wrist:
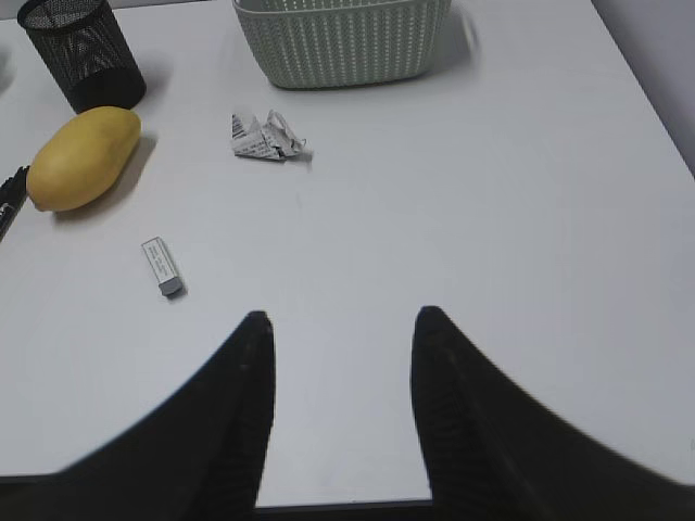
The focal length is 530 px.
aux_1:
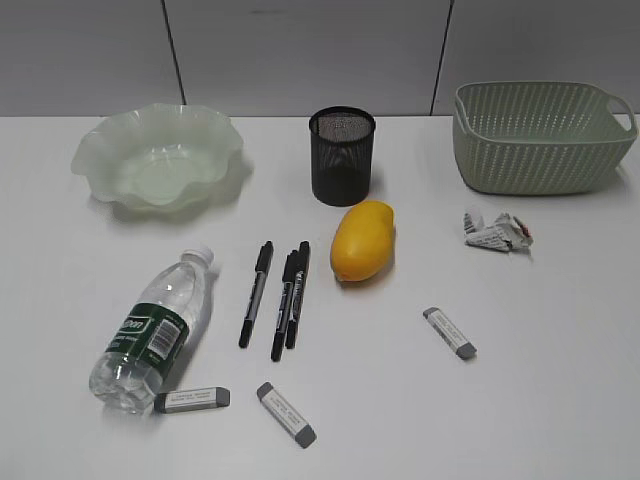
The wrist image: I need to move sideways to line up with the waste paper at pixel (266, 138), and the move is six centimetres to the left.
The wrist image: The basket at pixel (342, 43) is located forty centimetres from the end effector's fingertips.
